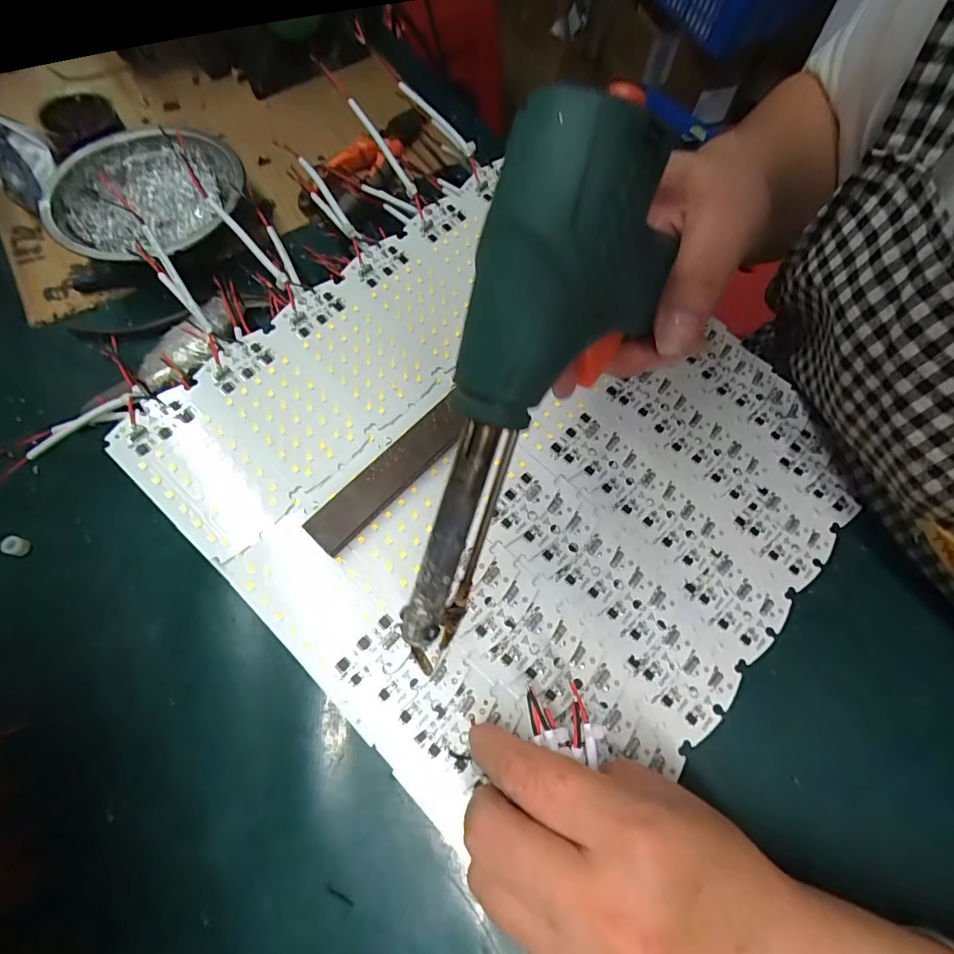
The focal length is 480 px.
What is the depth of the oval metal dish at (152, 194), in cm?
34.5
